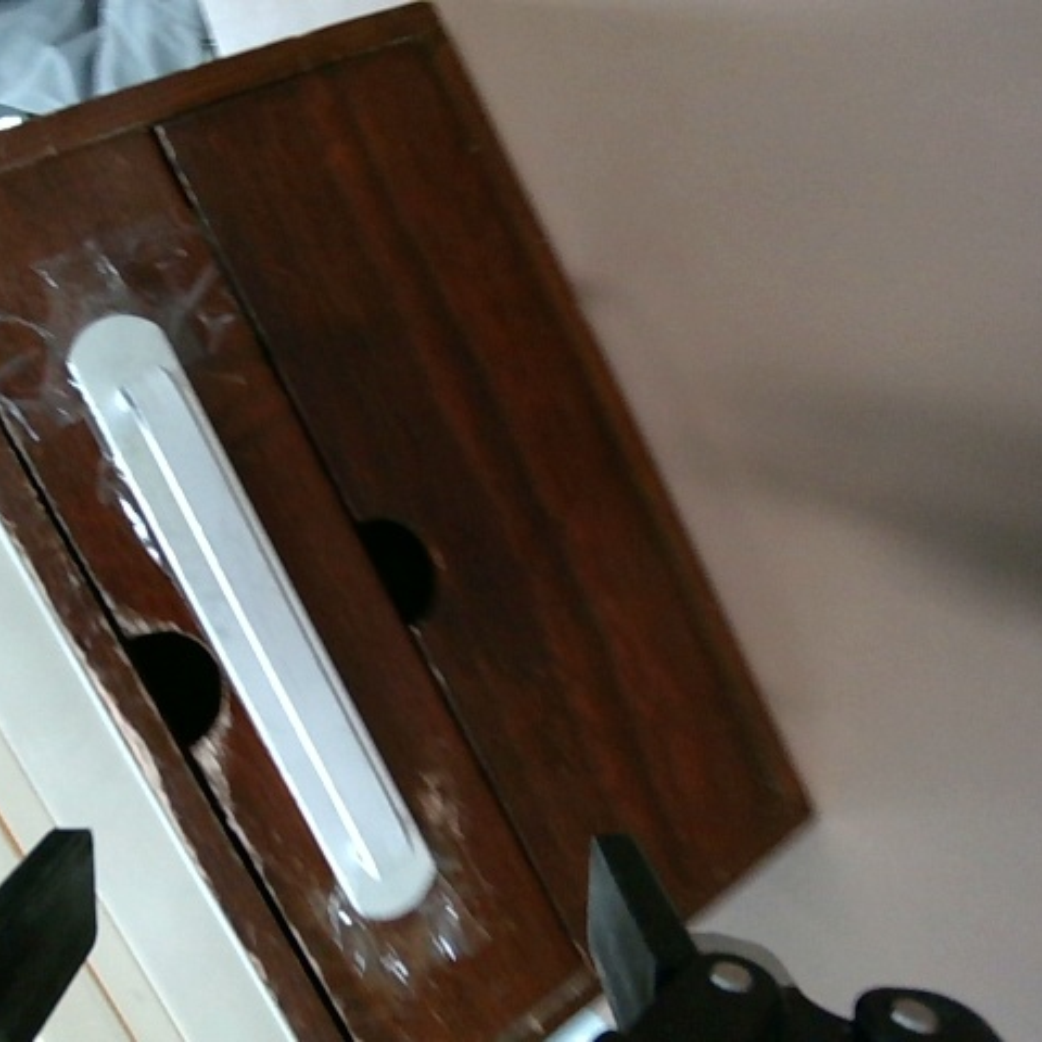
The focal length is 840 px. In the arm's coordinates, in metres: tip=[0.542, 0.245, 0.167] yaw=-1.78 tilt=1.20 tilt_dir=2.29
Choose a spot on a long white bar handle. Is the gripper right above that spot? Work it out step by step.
Long white bar handle: at (155, 428)
Spot straight below the gripper: (938, 405)
Error right in the image ~ -0.133 m
Error up in the image ~ -0.031 m
Image right, in the arm's axes = (cos(yaw), sin(yaw)) = (cos(-1.78), sin(-1.78)) = (-0.208, -0.978)
Image up, in the arm's axes = (-sin(yaw), cos(yaw)) = (0.978, -0.208)
Move = error right * image right + error up * image up = -0.133 * (-0.208, -0.978) + (-0.031) * (0.978, -0.208) = (-0.003, 0.137) m
New position = tip + move = (0.542, 0.245) + (-0.003, 0.137) = (0.539, 0.382) m
Length of the move = sqrt((-0.003)**2 + 0.137**2) = 0.137 m
Lined up (within 0.02 m)? 0.137 >= 0.02, so no
